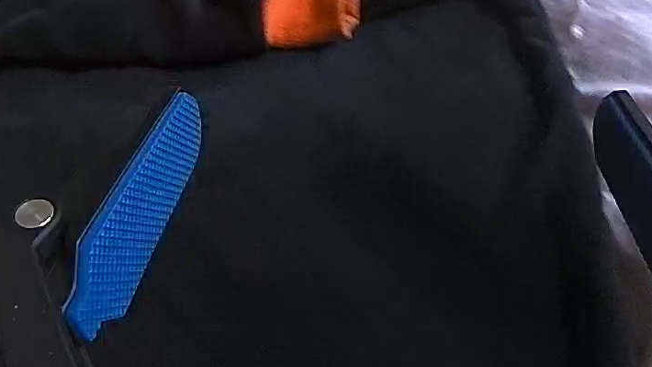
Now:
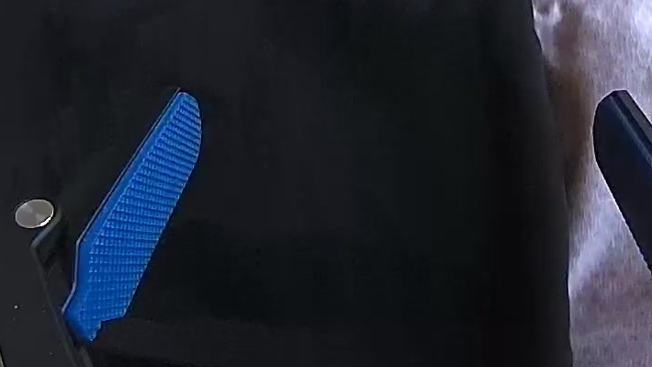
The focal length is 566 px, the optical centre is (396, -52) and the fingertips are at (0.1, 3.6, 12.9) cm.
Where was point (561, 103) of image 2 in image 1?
[633, 287]
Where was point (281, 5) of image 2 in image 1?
[332, 187]
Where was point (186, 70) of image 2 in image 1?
[230, 253]
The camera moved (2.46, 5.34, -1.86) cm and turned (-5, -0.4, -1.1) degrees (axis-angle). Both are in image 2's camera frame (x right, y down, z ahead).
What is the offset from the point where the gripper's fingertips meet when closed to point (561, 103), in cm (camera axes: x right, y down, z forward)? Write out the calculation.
Same point in image 1: (633, 287)
Lens distortion: too large to triangulate
Depth by eye ≈ 19.0 cm
Right of the camera ≈ 5.9 cm
Down from the camera ≈ 5.5 cm
Offset = (right, down, depth) − fingertips = (5.9, 5.5, 19.0) − (0.1, 3.6, 12.9) = (5.8, 1.9, 6.1) cm
If I closed now, would that point be between the fingertips? no
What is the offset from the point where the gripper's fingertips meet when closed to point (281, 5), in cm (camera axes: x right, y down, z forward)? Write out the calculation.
Same point in image 1: (332, 187)
Lens distortion: too large to triangulate
Depth by eye ≈ 24.4 cm
Right of the camera = (x − centre x) × depth / focal length = (281 − 396) × 24.4 / 566 = -5.0 cm
Down from the camera = (y − centre y) × depth / focal length = (5 − (-52)) × 24.4 / 566 = 2.5 cm
Offset = (right, down, depth) − fingertips = (-5.0, 2.5, 24.4) − (0.1, 3.6, 12.9) = (-5.1, -1.1, 11.5) cm
If I closed now, would that point be between the fingertips? no
